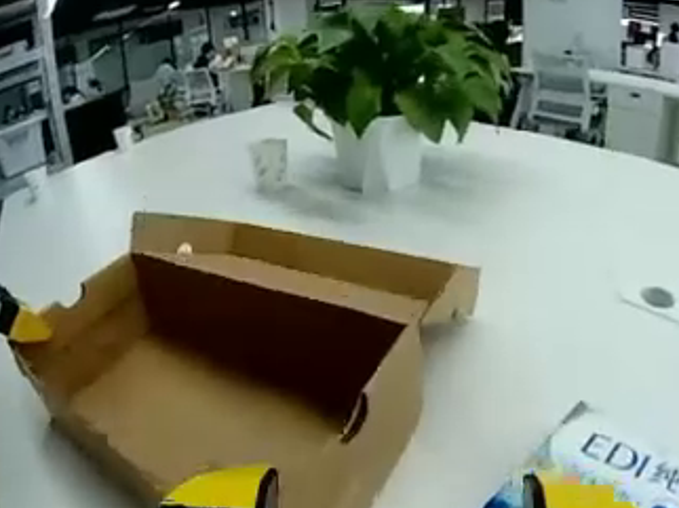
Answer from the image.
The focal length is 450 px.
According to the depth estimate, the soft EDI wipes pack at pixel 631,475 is 6 inches from the camera.
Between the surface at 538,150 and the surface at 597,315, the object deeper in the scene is the surface at 538,150.
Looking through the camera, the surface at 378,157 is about 26 inches away.
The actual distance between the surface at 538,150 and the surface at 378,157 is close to 17 inches.
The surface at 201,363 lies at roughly 15 inches from the camera.
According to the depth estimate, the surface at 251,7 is 218 inches from the camera.
